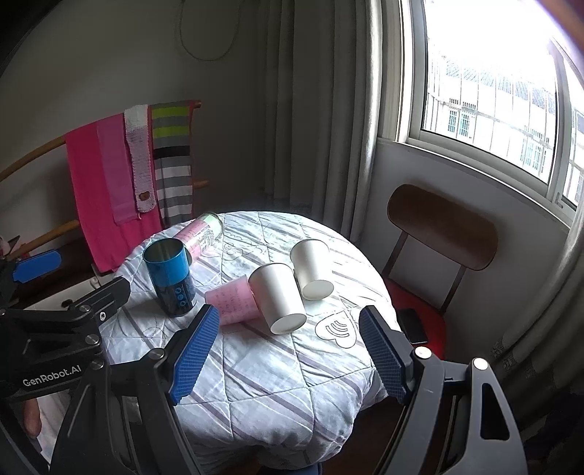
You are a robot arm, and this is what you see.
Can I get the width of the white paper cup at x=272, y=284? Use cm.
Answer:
about 5.8 cm
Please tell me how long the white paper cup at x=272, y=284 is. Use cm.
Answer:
about 10.1 cm
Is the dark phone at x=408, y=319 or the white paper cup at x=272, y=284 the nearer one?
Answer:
the white paper cup
